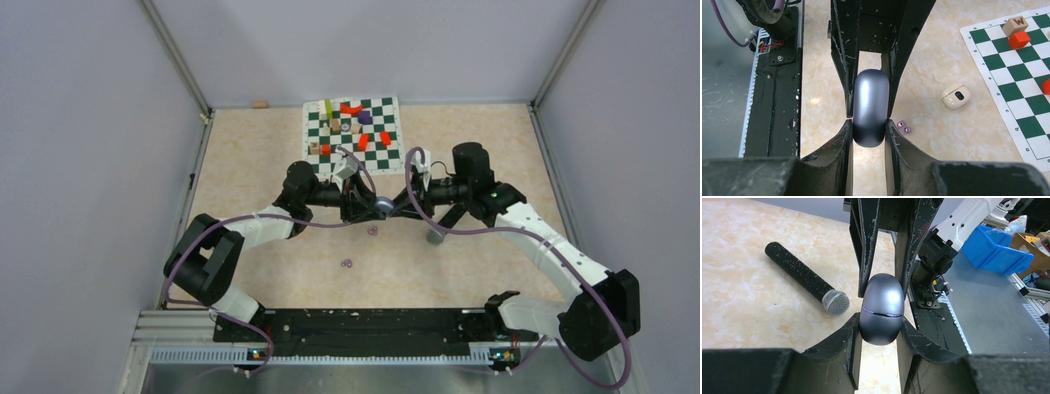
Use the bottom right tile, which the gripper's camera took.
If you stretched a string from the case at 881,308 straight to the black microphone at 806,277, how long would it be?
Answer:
30.0 cm
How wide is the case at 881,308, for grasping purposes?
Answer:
2.7 cm
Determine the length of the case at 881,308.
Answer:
4.8 cm
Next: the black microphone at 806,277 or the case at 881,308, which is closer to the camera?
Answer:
the case
